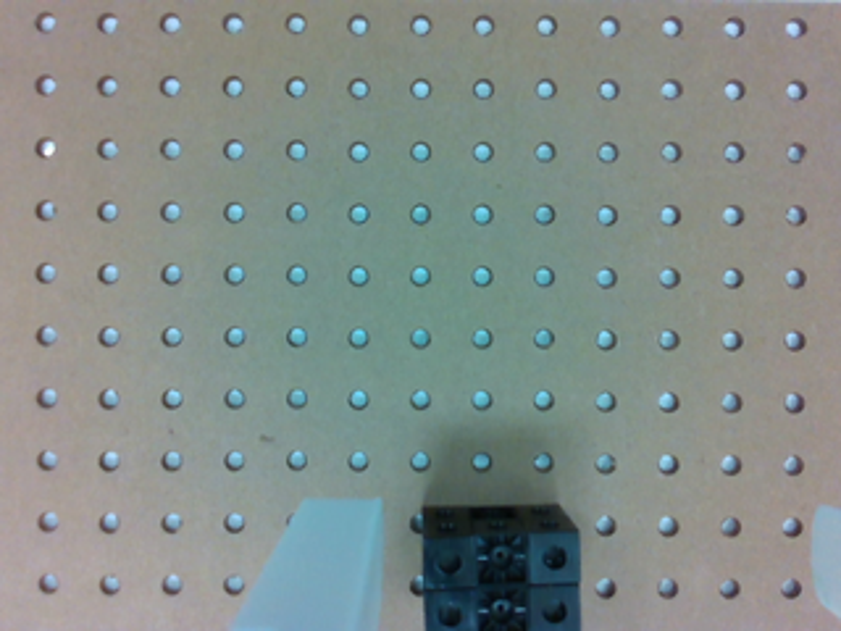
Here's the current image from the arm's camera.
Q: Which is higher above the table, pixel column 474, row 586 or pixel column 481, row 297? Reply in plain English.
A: The one that's higher is pixel column 474, row 586.
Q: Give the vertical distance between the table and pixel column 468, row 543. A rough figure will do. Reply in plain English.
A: Measured up from the table, pixel column 468, row 543 is at 0.04 m.
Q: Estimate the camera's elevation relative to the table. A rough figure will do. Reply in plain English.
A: The lens's height over the table is 0.33 m.
